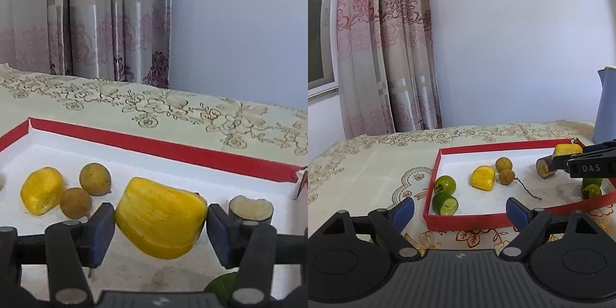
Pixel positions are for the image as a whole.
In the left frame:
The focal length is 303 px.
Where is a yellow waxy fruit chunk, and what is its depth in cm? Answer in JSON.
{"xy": [162, 218], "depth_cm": 12.9}
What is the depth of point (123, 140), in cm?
31.2
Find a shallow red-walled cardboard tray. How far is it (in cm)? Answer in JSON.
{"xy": [169, 149], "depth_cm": 29.8}
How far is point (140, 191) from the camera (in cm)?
14.0
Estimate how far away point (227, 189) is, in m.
0.281
